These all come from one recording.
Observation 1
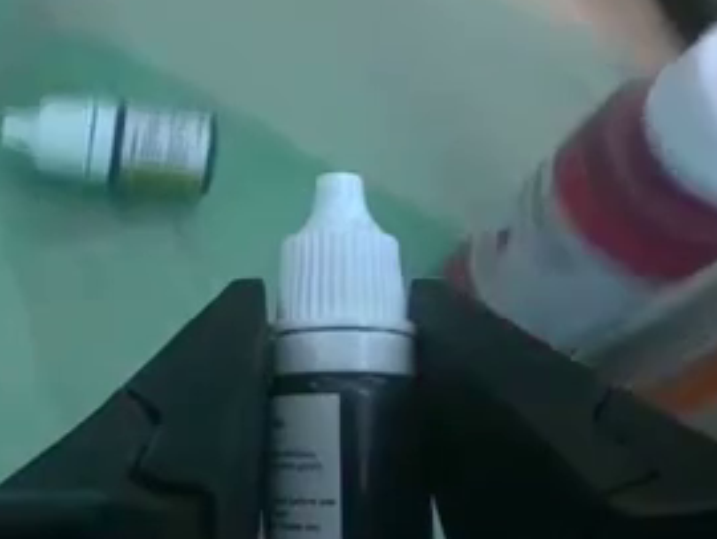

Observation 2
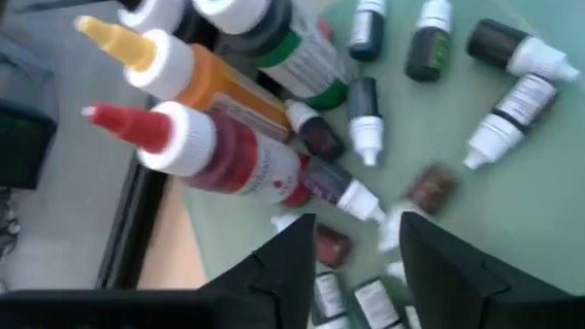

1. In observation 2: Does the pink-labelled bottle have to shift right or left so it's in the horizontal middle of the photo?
Right
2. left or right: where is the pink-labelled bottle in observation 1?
Right
